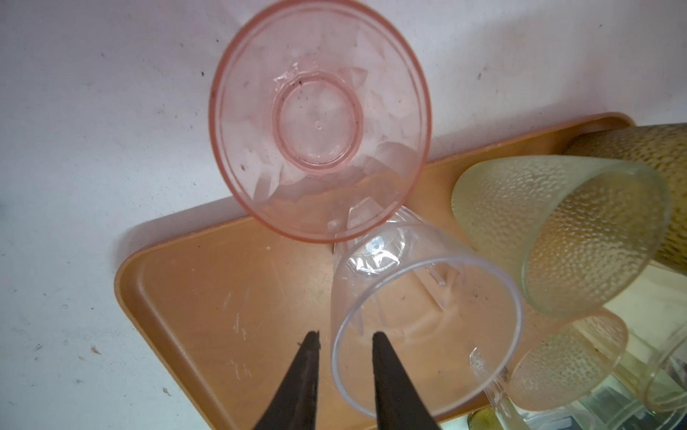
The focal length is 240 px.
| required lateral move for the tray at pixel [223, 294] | Left. |
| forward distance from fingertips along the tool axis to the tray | 7.4 centimeters. |
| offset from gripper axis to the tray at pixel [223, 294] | Left by 8.9 centimeters, down by 4.4 centimeters. |
